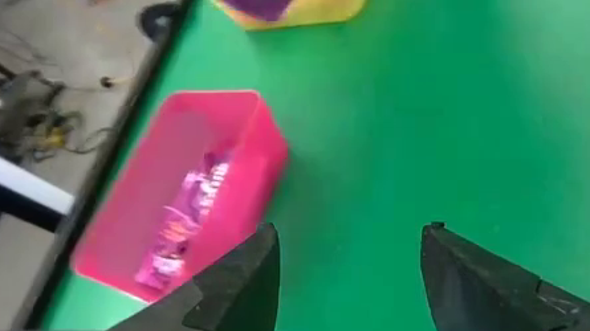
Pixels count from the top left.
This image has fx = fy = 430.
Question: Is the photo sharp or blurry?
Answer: Somewhat blurry.

Question: How far into the scene is pixel 84,12, counting from the camera in m? Just the number.
Answer: 3.57

Question: From the camera, how far is the pink-red bin at 183,196 in m? Just the number.
Answer: 0.42

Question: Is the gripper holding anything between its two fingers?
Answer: No, nothing.

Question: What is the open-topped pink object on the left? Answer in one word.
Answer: Bin

